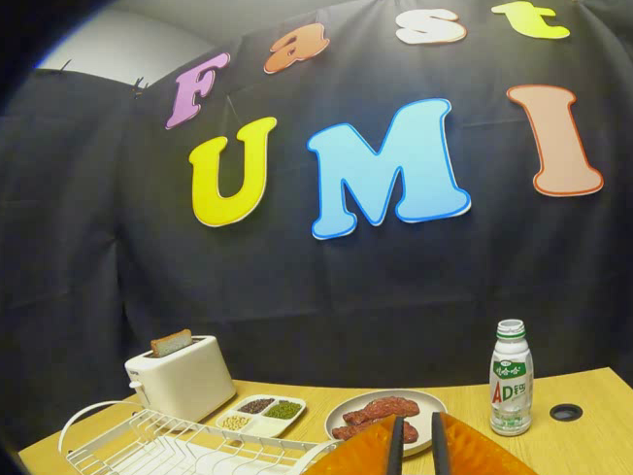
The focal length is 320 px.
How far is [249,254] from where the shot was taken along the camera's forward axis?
0.779m

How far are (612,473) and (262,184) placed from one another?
35.69 inches

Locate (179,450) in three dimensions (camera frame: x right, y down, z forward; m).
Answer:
(-0.280, 0.376, 0.392)

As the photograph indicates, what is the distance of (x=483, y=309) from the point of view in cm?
53.3

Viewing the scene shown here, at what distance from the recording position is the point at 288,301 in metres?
0.723

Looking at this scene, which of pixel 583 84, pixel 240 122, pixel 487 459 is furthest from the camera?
pixel 240 122

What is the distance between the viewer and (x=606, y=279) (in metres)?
0.431

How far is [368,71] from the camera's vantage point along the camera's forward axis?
0.697 m

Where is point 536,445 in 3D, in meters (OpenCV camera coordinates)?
(0.274, 0.318, 0.259)

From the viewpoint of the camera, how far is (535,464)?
8.65 inches

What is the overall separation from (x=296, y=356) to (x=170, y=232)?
57.0cm

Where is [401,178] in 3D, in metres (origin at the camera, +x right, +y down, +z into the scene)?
(0.164, -0.141, 0.625)

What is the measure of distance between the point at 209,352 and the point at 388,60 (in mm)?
867

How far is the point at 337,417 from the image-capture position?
1.510ft

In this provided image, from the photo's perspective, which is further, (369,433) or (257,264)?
(257,264)

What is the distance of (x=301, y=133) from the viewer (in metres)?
0.751

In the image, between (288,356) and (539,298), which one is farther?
(288,356)

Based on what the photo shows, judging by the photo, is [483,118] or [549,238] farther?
[483,118]

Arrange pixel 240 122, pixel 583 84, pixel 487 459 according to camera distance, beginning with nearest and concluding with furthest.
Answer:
pixel 487 459 < pixel 583 84 < pixel 240 122

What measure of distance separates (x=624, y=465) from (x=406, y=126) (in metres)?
0.776

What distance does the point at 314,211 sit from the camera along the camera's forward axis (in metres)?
0.711

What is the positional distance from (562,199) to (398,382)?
1.846ft

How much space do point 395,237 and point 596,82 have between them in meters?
0.674
